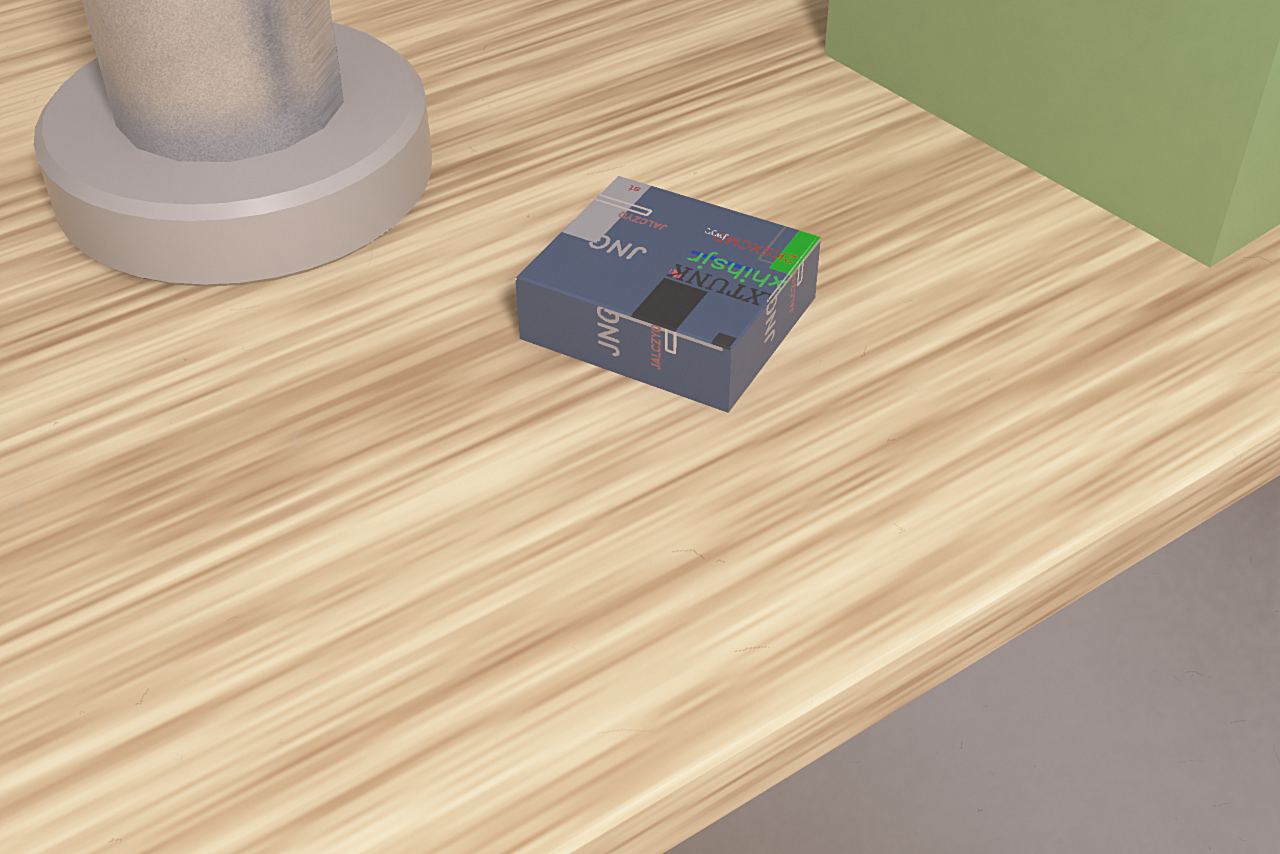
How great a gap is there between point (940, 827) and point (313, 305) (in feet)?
3.041

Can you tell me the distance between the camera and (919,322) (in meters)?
0.528

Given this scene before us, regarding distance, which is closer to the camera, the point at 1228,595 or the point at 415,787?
the point at 415,787

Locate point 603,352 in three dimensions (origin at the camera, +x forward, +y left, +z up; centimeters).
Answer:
(50.4, 1.2, 2.5)

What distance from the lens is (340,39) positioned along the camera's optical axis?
0.606m

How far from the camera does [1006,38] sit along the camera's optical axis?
58.0cm

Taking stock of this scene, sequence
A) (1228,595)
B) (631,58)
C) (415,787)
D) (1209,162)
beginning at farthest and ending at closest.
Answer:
(1228,595), (631,58), (1209,162), (415,787)

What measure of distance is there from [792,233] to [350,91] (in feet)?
0.594

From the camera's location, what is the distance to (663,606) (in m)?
0.433

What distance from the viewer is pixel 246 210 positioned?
52.3cm

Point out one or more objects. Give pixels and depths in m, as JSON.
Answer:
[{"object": "box", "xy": [669, 291], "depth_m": 0.496}]

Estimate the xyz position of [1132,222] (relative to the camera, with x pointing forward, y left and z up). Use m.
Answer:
(0.570, -0.184, 0.076)

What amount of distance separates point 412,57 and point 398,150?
129mm

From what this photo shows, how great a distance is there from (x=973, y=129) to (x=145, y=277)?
0.325 metres

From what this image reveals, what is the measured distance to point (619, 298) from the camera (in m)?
0.493

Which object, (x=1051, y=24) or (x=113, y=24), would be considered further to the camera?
(x=1051, y=24)

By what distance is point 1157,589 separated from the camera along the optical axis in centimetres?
149.1

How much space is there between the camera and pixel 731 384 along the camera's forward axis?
486 mm
